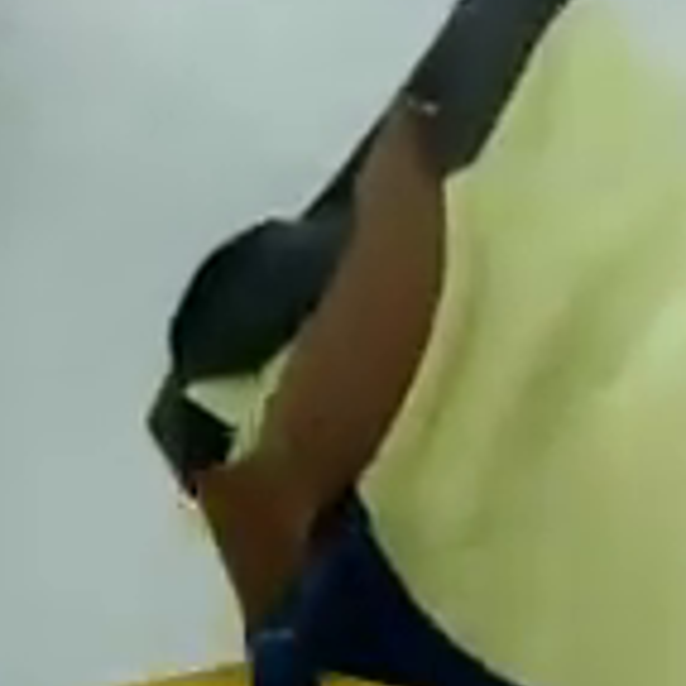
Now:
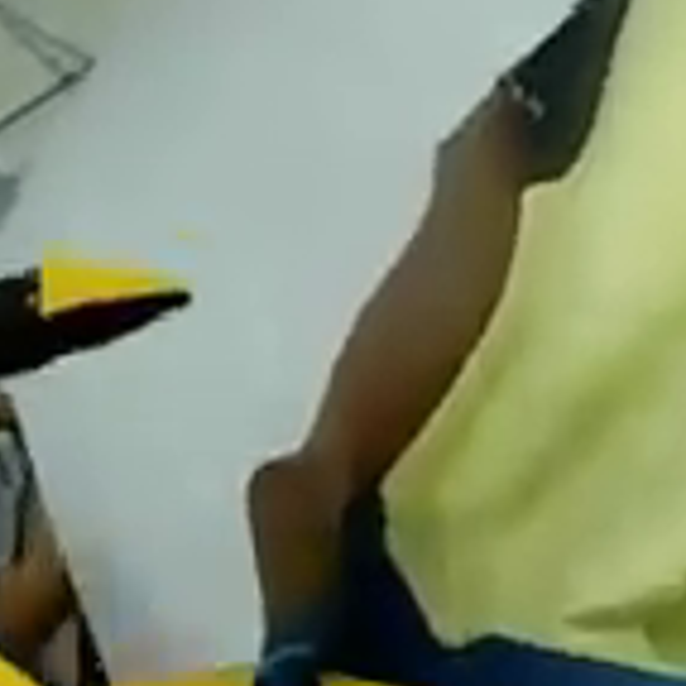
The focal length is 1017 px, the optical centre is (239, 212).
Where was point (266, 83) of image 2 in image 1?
out of view
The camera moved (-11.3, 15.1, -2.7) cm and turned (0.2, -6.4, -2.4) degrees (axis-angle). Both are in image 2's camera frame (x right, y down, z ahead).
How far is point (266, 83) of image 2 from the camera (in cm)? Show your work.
In image 1: out of view, so can't triangulate
Depth by eye ≈ 52.5 cm
